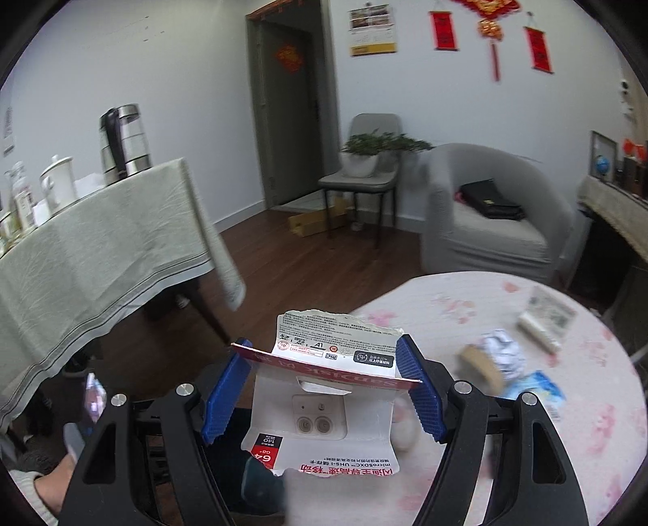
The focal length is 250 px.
* **depth reading for pixel (161, 395):** 28.2 in
* **nearer to lens (pixel (220, 242) / pixel (421, 394)):** pixel (421, 394)
* **pixel (278, 136) to pixel (170, 327) straight line:** 78.0 in
* **nearest pick (pixel (278, 136), pixel (170, 327)):** pixel (170, 327)
* **pixel (153, 124) camera range:** 47.3 in
